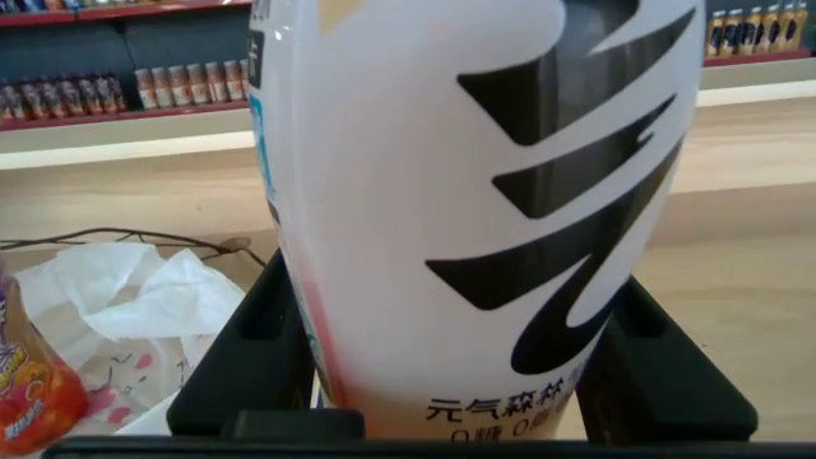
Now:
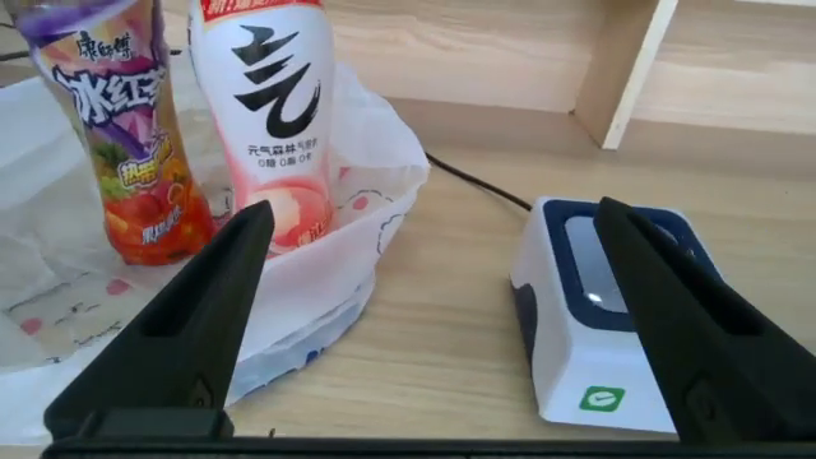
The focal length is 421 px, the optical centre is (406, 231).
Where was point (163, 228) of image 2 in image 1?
[24, 423]
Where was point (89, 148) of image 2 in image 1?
out of view
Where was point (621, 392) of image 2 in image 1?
out of view
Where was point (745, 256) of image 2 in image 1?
hidden
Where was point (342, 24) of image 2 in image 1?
[240, 178]
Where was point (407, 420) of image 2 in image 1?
out of view
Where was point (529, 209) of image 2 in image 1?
hidden
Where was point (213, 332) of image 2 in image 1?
on the gripper
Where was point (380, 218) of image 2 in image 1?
hidden
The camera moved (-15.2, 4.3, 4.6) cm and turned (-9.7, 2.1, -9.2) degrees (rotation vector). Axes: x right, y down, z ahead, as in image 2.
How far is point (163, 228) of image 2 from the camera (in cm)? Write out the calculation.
In image 1: (24, 423)
Lens distortion: small
With the camera's turn undone = (24, 423) rotated by (9.7, -2.1, 9.2) degrees = (-5, 286)
Shift in x = -5 - 163 = -168 px
Pixels from centre = -5 - 406 = -411 px
Depth = (focal length × move right - pixels from centre × move ahead) / shift = (421 × (-15.2) - (-411) × 4.6) / (-168) = (-6399.2 - (-1890.6)) / (-168) = -4508.6 / (-168) = 26.8 cm
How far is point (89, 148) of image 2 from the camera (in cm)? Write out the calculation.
In image 1: out of view, so can't triangulate
Estimated depth ≈ 22.9 cm
